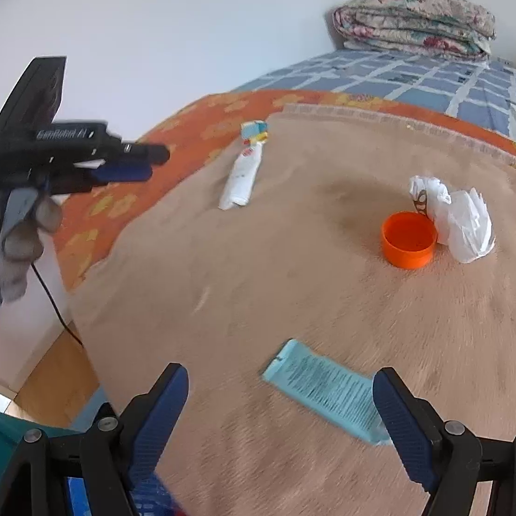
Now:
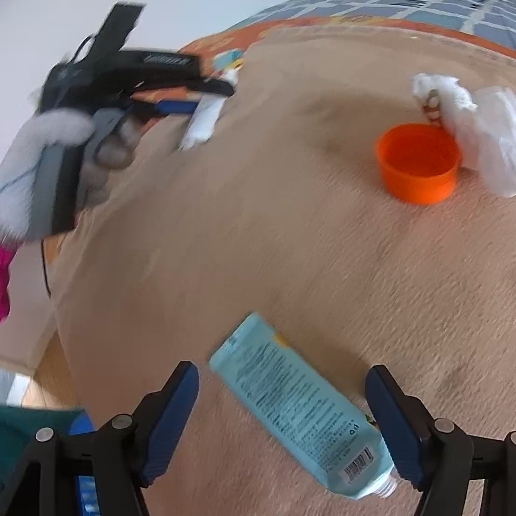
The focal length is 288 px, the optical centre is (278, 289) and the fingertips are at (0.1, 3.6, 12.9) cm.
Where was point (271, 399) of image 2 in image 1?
[319, 390]
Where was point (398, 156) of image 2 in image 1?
[395, 235]
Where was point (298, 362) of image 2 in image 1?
[333, 364]
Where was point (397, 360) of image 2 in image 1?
[396, 366]
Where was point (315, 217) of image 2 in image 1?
[337, 274]
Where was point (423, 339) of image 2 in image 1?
[412, 353]
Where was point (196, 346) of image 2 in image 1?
[250, 364]
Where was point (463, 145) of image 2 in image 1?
[439, 229]
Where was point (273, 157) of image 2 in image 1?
[302, 227]
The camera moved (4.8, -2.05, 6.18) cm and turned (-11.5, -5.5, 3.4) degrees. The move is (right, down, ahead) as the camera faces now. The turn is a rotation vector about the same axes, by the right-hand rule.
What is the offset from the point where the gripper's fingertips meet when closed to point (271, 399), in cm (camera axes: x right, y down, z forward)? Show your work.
Same point in image 1: (319, 390)
Lens distortion: small
With the camera's turn undone = (319, 390) rotated by (11.5, 5.5, -3.4) degrees = (349, 327)
Disparity in x = 349 - 271 = 78 px
Pixels from centre = 349 - 278 = 71 px
Depth = (focal length × move right - pixels from centre × move ahead) / disparity = (288 × 4.8 - 71 × 6.18) / 78 = (1382.4 - 438.78) / 78 = 943.62 / 78 = 12.1 cm
Right of the camera ≈ -0.3 cm
Down from the camera ≈ 4.8 cm
Offset = (right, down, depth) - fingertips = (-0.3, 4.8, 12.1) - (0.1, 3.6, 12.9) = (-0.4, 1.2, -0.8) cm
Between the fingers? yes
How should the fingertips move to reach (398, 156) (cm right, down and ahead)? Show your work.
Same point in image 1: (395, 235)
Lens distortion: too large to triangulate
Depth by eye ≈ 14.2 cm
Right of the camera ≈ 6.9 cm
Down from the camera ≈ -7.6 cm
Offset = (right, down, depth) - fingertips = (6.9, -7.6, 14.2) - (0.1, 3.6, 12.9) = (6.8, -11.2, 1.3) cm
Between the fingers? no
